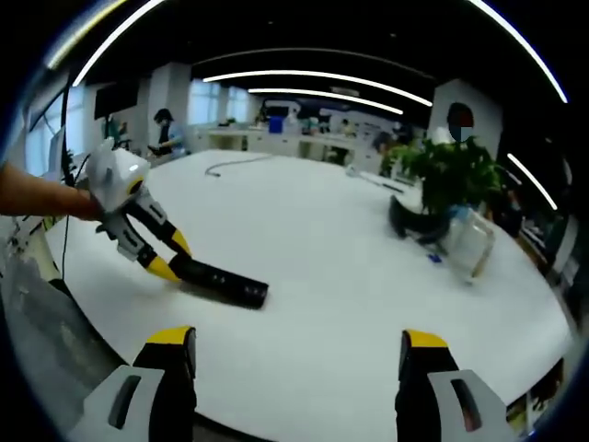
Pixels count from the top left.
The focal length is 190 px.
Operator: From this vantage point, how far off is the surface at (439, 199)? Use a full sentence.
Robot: The surface at (439, 199) has a depth from the camera of 0.40 m.
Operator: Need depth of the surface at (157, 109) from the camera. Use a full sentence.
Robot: The z-distance from the camera to the surface at (157, 109) is 2.28 m.
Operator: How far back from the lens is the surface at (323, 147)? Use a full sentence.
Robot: The depth of the surface at (323, 147) is 2.87 m.
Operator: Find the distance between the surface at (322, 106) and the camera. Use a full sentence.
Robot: The surface at (322, 106) sits 3.92 m from the camera.
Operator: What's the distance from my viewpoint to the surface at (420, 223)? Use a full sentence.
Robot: The distance between the lens and the surface at (420, 223) is 0.44 m.
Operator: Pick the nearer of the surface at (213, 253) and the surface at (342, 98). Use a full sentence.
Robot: Comparing how far the surface at (213, 253) and the surface at (342, 98) are from the camera, the nearer is the surface at (213, 253).
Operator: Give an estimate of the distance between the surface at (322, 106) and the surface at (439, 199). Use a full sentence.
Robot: The surface at (439, 199) lies at a distance from the surface at (322, 106) of about 4.67 m.
